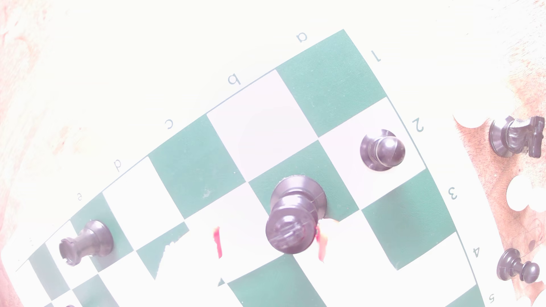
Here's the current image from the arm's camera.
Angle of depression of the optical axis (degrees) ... 83°
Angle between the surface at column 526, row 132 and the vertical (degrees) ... 2°
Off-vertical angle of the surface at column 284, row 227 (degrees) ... 51°
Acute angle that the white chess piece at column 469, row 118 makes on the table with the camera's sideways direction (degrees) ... 2°
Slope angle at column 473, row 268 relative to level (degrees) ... 1°
